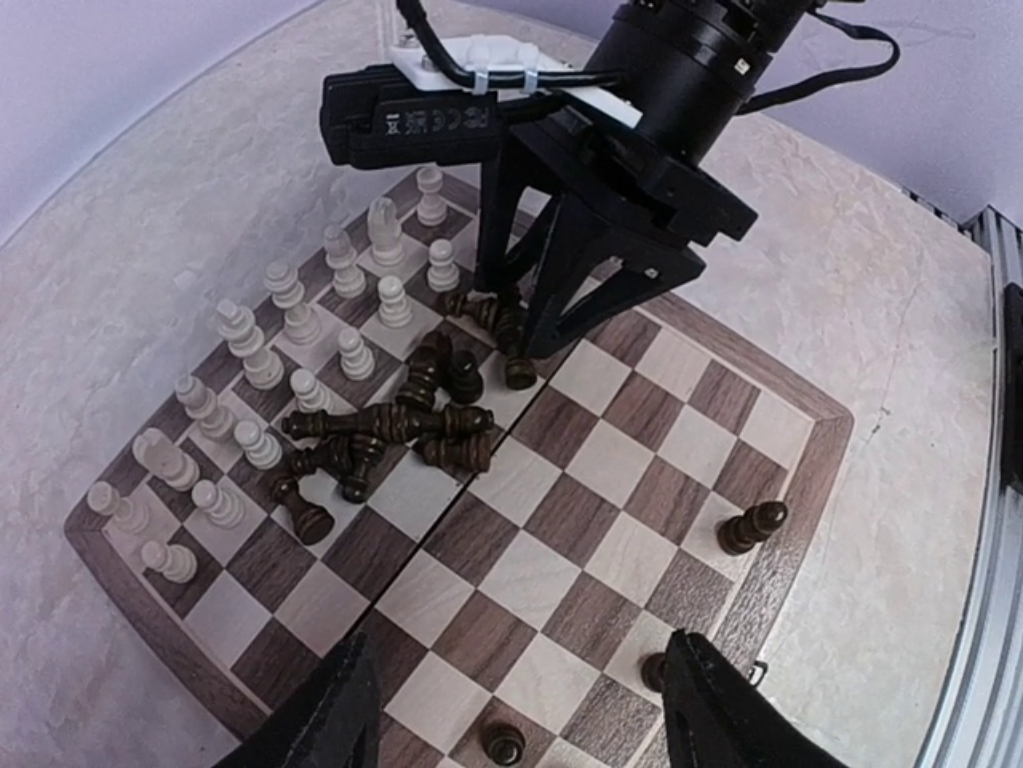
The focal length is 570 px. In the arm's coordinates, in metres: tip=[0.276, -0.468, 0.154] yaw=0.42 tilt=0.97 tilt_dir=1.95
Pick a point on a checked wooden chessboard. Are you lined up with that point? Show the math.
Checked wooden chessboard: pixel (513, 591)
Spot straight below the gripper: (502, 671)
Error right in the image ≈ 0.004 m
Error up in the image ≈ 0.032 m
Image right, in the arm's axes = (cos(yaw), sin(yaw)) = (cos(0.42), sin(0.42)) = (0.913, 0.408)
Image up, in the arm's axes = (-sin(yaw), cos(yaw)) = (-0.408, 0.913)
Move = error right × image right + error up × image up = 0.004 × (0.913, 0.408) + 0.032 × (-0.408, 0.913) = (-0.009, 0.031) m
Goal = tip + move = (0.276, -0.468) + (-0.009, 0.031) = (0.267, -0.437) m
Distance to move = √((-0.009)² + 0.031²) = 0.032 m
Lined up (within 0.02 m)? 0.032 ≥ 0.02, so no
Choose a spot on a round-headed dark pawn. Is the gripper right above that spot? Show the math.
Round-headed dark pawn: pixel (464, 383)
Spot straight below the gripper: (502, 671)
Error right in the image ≈ -0.016 m
Error up in the image ≈ 0.116 m
Image right, in the arm's axes = (cos(yaw), sin(yaw)) = (cos(0.42), sin(0.42)) = (0.913, 0.408)
Image up, in the arm's axes = (-sin(yaw), cos(yaw)) = (-0.408, 0.913)
Move = error right × image right + error up × image up = -0.016 × (0.913, 0.408) + 0.116 × (-0.408, 0.913) = (-0.062, 0.099) m
Goal = tip + move = (0.276, -0.468) + (-0.062, 0.099) = (0.214, -0.369) m
Distance to move = √((-0.062)² + 0.099²) = 0.117 m
Lined up (within 0.02 m)? 0.117 ≥ 0.02, so no
